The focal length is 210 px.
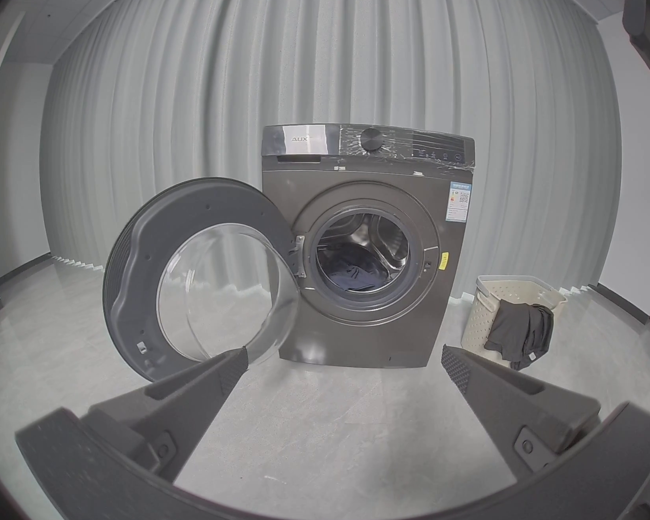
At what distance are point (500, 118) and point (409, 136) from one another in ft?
3.138

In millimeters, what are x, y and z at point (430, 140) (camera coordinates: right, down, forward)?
(269, -306, 432)

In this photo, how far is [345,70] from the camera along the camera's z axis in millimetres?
786

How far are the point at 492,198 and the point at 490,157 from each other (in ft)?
0.788

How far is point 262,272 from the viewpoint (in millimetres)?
485

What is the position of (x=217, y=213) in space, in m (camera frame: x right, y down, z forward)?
(-0.196, -0.082, 0.343)

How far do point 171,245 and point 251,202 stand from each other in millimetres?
177

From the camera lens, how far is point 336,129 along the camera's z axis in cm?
45.9

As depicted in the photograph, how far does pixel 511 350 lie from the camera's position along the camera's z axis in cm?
50.5

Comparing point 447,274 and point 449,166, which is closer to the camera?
point 449,166

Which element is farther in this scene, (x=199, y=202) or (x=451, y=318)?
(x=451, y=318)

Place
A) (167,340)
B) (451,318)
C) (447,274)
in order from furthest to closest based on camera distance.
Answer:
(451,318) → (447,274) → (167,340)

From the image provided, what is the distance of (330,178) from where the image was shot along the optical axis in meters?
0.505

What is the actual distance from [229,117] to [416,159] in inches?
40.35

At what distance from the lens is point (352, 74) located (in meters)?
0.817

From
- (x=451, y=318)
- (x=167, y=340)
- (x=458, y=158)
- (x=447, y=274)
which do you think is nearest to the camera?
(x=167, y=340)

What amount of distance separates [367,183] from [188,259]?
0.441 m

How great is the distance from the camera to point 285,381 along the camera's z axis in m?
0.706

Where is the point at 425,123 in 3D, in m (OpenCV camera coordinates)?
(0.528, -0.725, 0.875)

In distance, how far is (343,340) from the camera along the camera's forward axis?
27.55 inches

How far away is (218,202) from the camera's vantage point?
1.113 feet

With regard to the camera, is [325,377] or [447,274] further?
[325,377]

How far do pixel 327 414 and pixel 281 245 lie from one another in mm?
558
